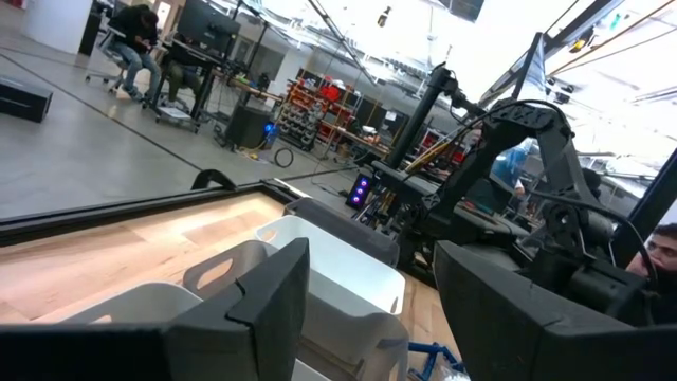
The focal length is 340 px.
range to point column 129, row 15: 3.25 m.
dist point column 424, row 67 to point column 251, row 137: 2.35 m.
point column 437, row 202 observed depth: 0.69 m.
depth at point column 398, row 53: 4.38 m.
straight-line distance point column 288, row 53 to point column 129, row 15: 1.81 m.
